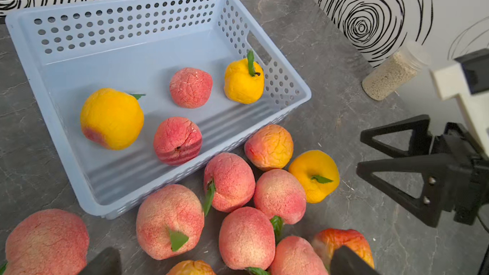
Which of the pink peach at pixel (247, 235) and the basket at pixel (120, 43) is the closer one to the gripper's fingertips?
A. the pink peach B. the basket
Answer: A.
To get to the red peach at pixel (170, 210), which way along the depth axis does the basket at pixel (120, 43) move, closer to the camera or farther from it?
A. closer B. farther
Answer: A.
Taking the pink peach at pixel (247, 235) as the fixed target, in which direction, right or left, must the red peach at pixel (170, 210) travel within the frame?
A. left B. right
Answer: B.
